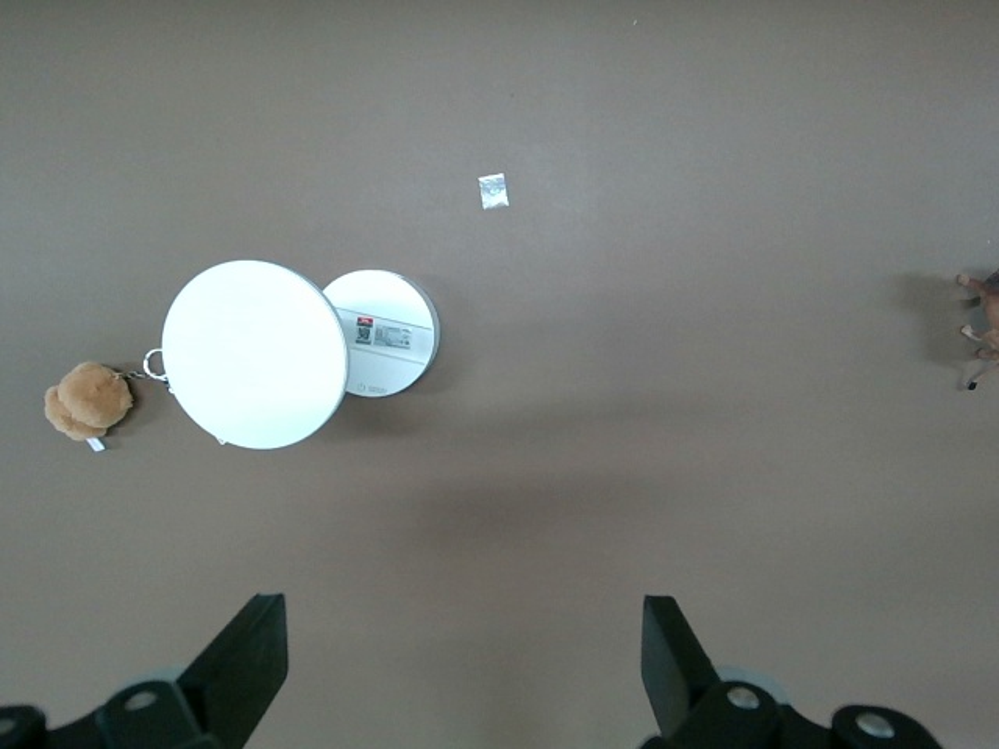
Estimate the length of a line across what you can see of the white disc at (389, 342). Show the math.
Real span ≈ 11.3 cm
Edges: (373, 271), (400, 391)
Span in the image = sqrt((400 - 373)^2 + (391 - 271)^2) = 123 px
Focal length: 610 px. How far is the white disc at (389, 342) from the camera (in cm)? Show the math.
Distance from the camera = focal length * real span / span in the image = 610 * 11.3 / 123 = 56.0 cm
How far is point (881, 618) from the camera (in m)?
0.62
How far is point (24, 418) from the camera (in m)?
0.61
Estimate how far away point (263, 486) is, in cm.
61.6
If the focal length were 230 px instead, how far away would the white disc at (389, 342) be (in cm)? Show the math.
Distance from the camera = focal length * real span / span in the image = 230 * 11.3 / 123 = 21.1 cm
